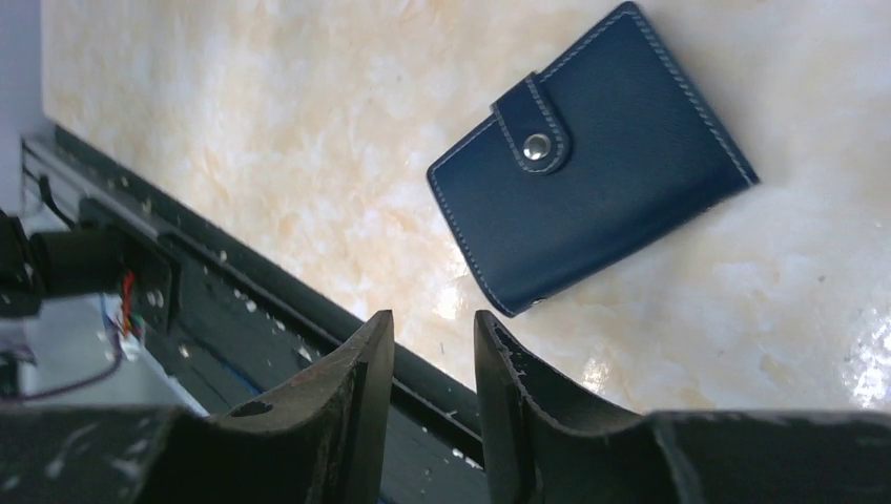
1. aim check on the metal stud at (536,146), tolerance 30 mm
No.
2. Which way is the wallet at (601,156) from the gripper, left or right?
Right.
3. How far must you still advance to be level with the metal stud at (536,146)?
61 mm.
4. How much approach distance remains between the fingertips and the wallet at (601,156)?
51 mm.
